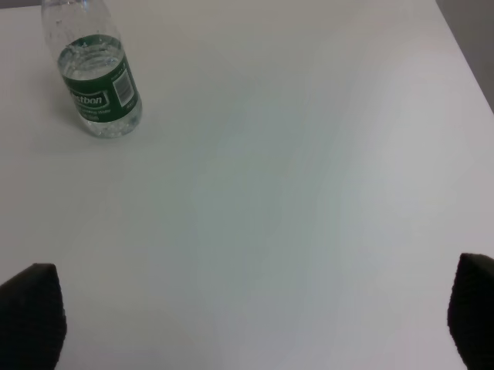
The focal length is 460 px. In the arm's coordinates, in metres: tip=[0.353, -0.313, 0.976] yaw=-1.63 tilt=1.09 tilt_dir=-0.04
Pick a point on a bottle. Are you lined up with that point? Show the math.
Bottle: pixel (95, 77)
Spot straight below the gripper: below the picture
Offset right in the picture: about -0.137 m
Offset up in the picture: about 0.275 m
Picture right, in the arm's axes = (cos(yaw), sin(yaw)) = (cos(-1.63), sin(-1.63)) = (-0.059, -0.998)
Picture up, in the arm's axes = (-sin(yaw), cos(yaw)) = (0.998, -0.059)
Move = offset right * picture right + offset up * picture up = -0.137 * (-0.059, -0.998) + 0.275 * (0.998, -0.059) = (0.283, 0.121) m
New position = tip + move = (0.353, -0.313) + (0.283, 0.121) = (0.636, -0.192) m
Distance to move = sqrt(0.283^2 + 0.121^2) = 0.308 m
Lined up (within 0.02 m)? 0.308 >= 0.02, so no
